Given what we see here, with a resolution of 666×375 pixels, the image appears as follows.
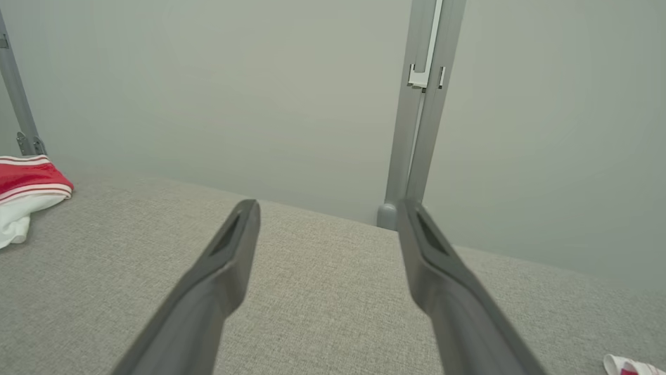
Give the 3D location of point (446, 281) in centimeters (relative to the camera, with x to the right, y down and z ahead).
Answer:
(2.6, 2.1, 8.0)

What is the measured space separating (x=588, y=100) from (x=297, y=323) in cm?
47.4

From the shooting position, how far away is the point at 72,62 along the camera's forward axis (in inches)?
25.76

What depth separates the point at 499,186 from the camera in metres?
0.56

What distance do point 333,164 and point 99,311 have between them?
437 millimetres

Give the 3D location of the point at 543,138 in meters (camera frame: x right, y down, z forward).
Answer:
(0.301, -0.071, 0.505)

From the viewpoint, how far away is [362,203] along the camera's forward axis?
63.5 centimetres

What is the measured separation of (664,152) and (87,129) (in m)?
1.02

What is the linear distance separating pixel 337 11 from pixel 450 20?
6.24 inches

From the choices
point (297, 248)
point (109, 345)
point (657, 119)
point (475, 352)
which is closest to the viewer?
point (475, 352)

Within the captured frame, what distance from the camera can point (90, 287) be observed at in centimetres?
24.4

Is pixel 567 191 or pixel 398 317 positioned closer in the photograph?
pixel 398 317

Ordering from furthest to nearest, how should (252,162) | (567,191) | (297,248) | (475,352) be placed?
(252,162) → (567,191) → (297,248) → (475,352)

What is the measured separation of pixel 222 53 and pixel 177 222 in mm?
359

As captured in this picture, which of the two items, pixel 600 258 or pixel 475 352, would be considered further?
pixel 600 258

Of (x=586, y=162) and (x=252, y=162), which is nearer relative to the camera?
(x=586, y=162)

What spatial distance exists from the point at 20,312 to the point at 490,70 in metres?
0.56

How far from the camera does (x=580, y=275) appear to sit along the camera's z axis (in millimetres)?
325

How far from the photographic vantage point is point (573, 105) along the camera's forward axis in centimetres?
47.2

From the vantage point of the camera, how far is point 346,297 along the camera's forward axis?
26.1 cm

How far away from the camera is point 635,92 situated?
0.44m

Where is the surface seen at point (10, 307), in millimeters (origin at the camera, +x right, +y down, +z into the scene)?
(-223, 83, 221)

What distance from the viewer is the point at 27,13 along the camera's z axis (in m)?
0.63
